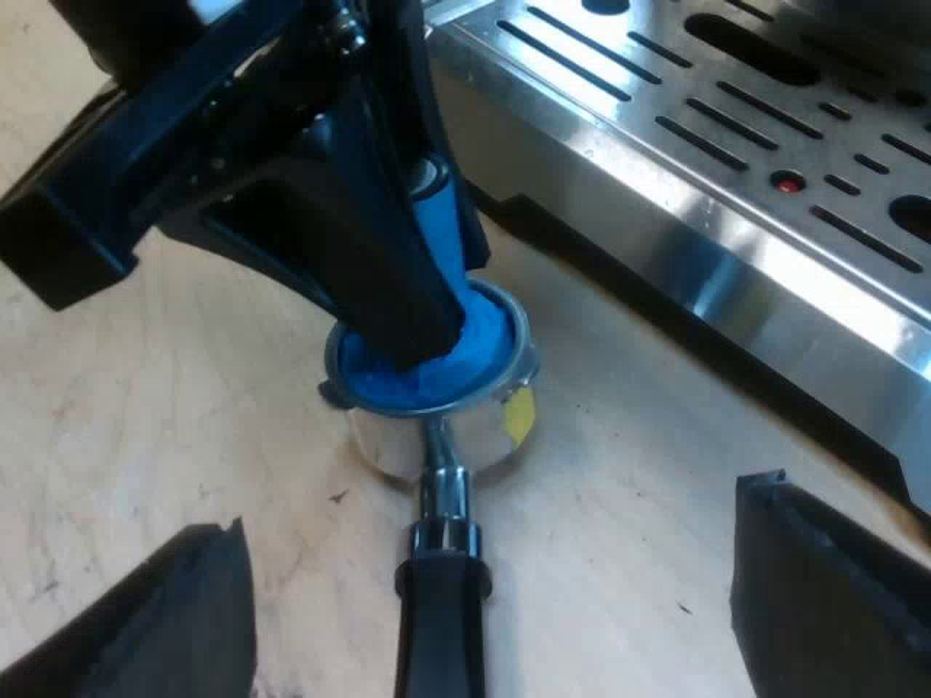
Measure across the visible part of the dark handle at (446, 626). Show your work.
True size ≈ 2.0 cm
Opposite edges: (400, 626), (480, 626)
Size in pixels = 480 − 400 = 80 px
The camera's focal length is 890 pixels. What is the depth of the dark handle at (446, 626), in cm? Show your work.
Depth = focal length × true size ÷ size in pixels = 890 × 2.0 ÷ 80 = 22.2 cm
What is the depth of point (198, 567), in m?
0.091
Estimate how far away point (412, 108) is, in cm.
21.2
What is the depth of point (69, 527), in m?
0.264
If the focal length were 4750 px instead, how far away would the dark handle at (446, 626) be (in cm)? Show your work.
Depth = focal length × true size ÷ size in pixels = 4750 × 2.0 ÷ 80 = 118.8 cm
